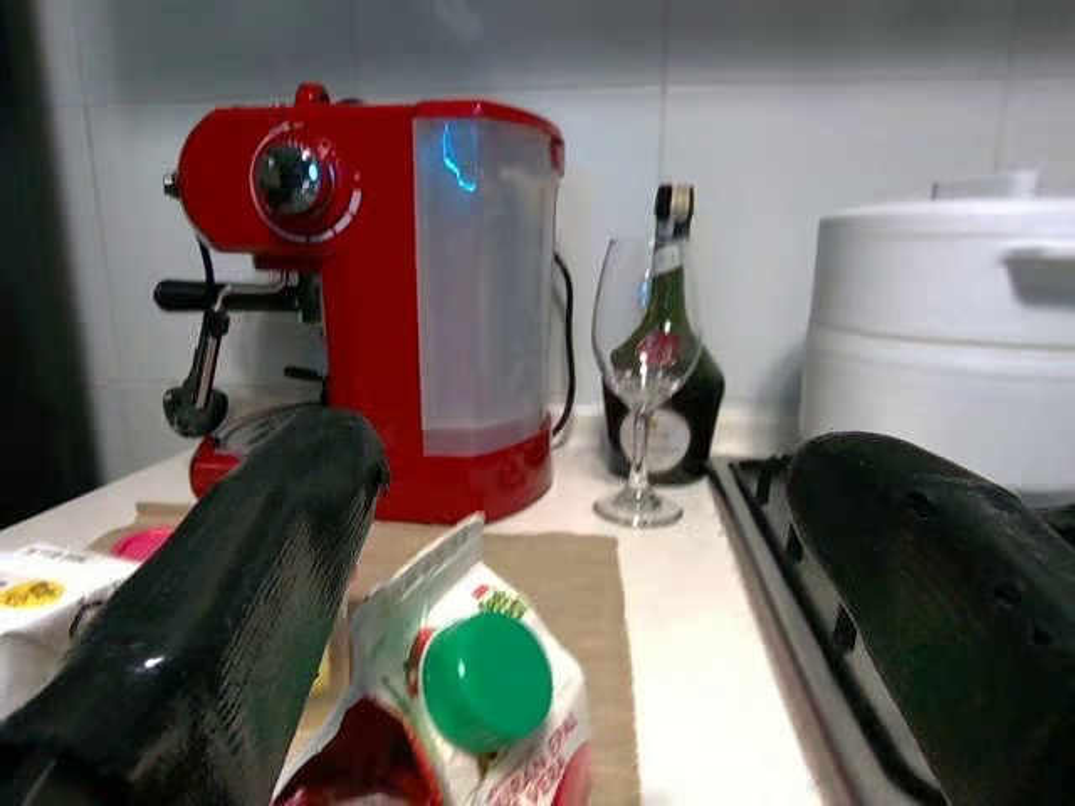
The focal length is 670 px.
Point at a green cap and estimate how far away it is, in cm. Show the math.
Position in the image: (487, 675)
Opposite edges: (462, 620), (511, 743)
Size in pixels = sqrt((511 - 462)^2 + (743 - 620)^2) = 132 px
Real size ≈ 2.8 cm
Depth = focal length * real size / size in pixels = 670 * 2.8 / 132 = 14.2 cm
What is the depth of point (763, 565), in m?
0.381
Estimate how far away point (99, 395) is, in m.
0.713
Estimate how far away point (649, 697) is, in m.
0.284
